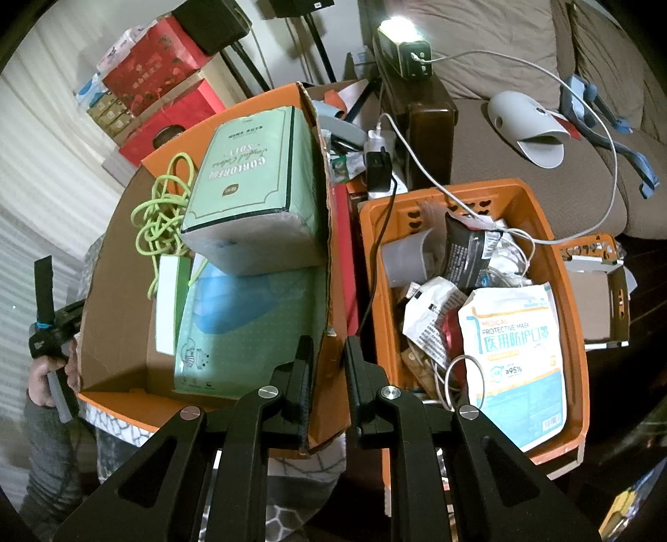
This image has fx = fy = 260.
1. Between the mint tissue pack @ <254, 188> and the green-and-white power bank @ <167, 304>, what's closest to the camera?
mint tissue pack
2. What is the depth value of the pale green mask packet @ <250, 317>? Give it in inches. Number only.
7.8
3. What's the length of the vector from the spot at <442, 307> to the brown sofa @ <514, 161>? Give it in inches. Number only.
16.6
